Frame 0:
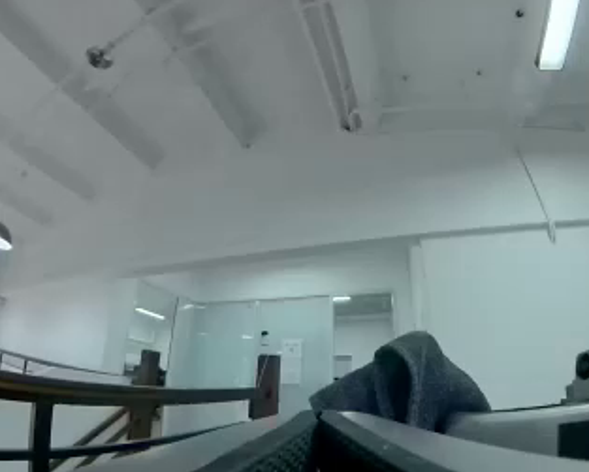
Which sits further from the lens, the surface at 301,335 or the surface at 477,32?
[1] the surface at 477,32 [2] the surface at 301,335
2
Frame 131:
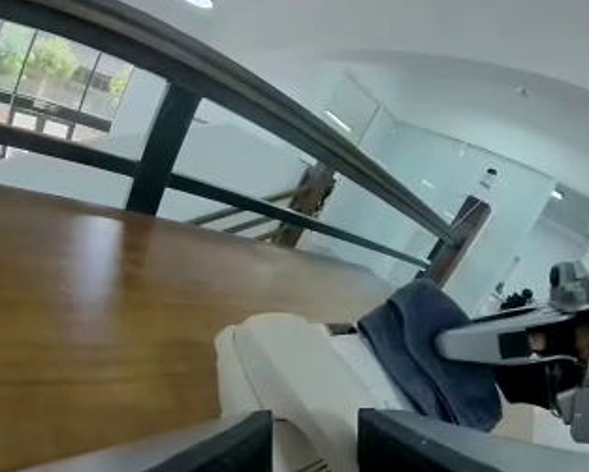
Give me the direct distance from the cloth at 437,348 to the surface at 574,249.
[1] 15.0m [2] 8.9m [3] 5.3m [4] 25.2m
3
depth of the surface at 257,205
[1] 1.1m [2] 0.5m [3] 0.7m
3
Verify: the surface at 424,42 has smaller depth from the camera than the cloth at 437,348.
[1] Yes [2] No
2
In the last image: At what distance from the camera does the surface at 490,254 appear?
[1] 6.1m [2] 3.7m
2
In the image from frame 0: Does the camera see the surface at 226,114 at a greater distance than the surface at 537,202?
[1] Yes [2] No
1
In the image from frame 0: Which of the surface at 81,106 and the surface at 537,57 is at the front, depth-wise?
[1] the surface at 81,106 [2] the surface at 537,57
2
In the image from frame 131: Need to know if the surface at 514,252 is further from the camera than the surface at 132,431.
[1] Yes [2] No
1
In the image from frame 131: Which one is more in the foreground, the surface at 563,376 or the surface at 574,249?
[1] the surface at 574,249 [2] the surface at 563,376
2
